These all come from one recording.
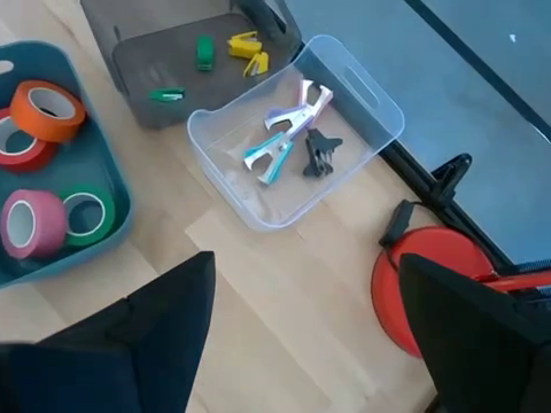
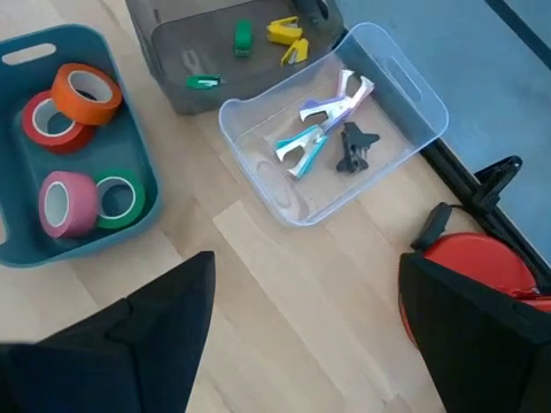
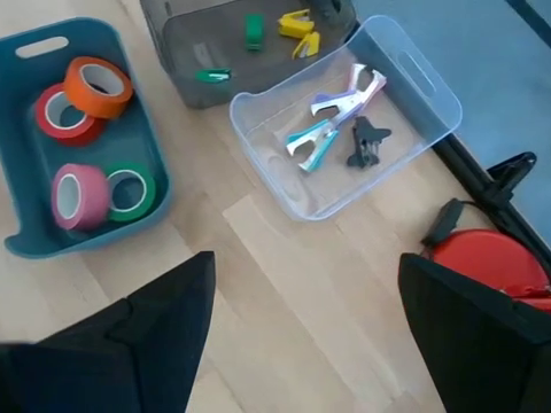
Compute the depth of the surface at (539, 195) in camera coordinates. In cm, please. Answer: around 137.0 cm
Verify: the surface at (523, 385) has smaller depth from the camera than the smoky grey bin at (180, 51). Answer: yes
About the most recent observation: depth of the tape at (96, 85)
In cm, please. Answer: around 38.0 cm
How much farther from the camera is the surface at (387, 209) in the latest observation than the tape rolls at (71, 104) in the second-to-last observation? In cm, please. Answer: 5.9 cm
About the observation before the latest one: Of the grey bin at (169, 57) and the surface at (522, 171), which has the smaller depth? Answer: the grey bin at (169, 57)
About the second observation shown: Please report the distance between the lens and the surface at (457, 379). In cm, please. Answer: around 7.8 cm
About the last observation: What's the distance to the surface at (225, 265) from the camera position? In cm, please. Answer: around 38.8 cm
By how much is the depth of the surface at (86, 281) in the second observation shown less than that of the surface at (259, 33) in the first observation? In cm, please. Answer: 10.0 cm
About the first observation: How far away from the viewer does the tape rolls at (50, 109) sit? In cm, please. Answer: around 37.2 cm
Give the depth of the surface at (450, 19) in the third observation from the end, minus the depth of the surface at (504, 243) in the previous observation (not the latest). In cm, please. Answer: 133.2 cm
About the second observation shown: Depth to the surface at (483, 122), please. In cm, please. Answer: around 144.5 cm
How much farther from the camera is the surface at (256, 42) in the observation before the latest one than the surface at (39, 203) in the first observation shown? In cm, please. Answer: 11.6 cm
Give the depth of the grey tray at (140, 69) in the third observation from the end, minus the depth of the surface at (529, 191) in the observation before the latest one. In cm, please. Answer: -96.4 cm
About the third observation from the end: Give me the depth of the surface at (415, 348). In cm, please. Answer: around 39.0 cm
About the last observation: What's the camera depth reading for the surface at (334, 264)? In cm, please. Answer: around 39.8 cm
